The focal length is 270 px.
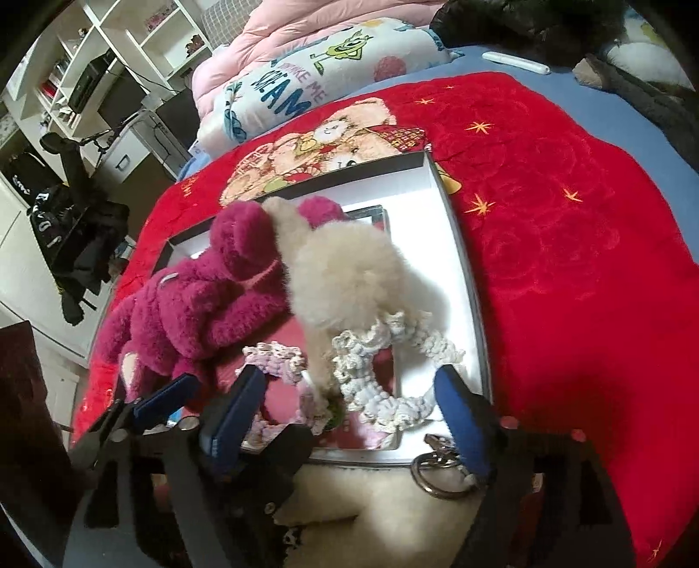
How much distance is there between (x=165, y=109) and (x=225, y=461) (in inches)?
50.38

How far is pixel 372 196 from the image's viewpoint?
0.704 feet

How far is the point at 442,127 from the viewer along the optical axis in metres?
0.243

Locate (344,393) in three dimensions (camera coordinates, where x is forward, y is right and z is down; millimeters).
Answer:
(129, -2, 49)

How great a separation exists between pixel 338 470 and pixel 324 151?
334 millimetres

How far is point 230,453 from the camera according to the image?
0.068 m

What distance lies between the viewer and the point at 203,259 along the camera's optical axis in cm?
16.9

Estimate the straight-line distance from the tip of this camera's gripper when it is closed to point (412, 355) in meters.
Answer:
0.039

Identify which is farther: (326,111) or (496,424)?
(326,111)

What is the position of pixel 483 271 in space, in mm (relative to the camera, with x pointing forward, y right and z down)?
(155, 85, -16)

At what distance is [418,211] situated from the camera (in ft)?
0.631

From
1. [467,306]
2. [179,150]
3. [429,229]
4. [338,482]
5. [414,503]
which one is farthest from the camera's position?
[179,150]

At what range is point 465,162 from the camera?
8.09 inches

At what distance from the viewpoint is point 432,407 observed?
0.120 m

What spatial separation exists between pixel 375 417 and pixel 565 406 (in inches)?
4.00

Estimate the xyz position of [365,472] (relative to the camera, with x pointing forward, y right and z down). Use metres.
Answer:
(0.086, 0.006, 0.066)

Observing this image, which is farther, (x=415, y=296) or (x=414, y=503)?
(x=415, y=296)

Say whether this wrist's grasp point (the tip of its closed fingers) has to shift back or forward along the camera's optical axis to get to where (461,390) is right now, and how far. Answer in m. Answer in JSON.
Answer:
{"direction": "back", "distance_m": 0.042}

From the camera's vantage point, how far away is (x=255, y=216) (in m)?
0.128

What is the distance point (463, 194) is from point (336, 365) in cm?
16.5

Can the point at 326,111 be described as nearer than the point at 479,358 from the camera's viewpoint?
No

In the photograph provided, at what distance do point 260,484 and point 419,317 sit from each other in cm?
10.4

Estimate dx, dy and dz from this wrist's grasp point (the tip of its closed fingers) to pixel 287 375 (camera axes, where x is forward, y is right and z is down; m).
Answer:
(0.013, -0.035, 0.007)

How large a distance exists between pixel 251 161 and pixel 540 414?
47.7cm

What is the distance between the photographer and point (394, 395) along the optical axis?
0.135m

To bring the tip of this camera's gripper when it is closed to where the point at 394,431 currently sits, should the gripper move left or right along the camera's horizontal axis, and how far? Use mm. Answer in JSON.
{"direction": "right", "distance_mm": 20}

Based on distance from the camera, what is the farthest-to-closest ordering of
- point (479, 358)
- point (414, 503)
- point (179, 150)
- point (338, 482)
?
point (179, 150) → point (479, 358) → point (338, 482) → point (414, 503)
